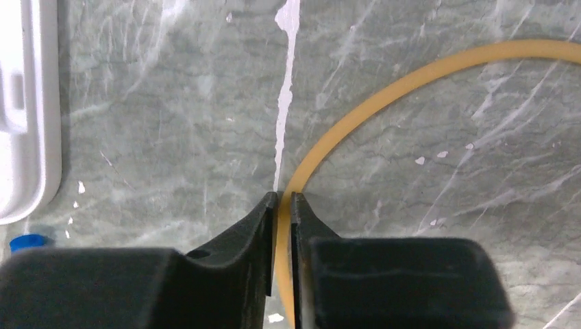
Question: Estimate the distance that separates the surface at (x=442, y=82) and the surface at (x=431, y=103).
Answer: 1.0 cm

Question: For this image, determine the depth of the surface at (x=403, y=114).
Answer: 13.9 cm

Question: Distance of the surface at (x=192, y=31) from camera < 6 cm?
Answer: nope

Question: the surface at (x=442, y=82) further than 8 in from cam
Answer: nope

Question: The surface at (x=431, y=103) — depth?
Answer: 13.7 cm

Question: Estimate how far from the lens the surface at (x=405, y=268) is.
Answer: 3.3 cm

